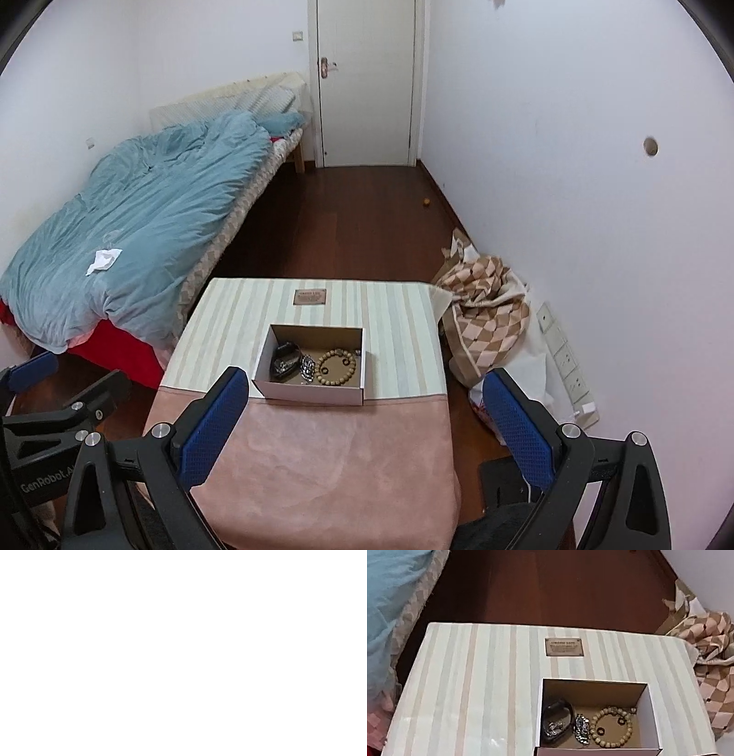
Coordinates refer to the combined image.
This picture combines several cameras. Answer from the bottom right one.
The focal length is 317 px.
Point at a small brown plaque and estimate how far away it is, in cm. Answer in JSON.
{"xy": [564, 646], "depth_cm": 63.2}
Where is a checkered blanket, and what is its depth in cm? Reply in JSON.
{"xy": [722, 671], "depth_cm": 88.6}
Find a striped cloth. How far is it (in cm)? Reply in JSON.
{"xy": [480, 692], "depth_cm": 55.9}
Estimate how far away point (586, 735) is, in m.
0.497
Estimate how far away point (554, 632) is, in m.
0.659
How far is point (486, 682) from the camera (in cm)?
57.3
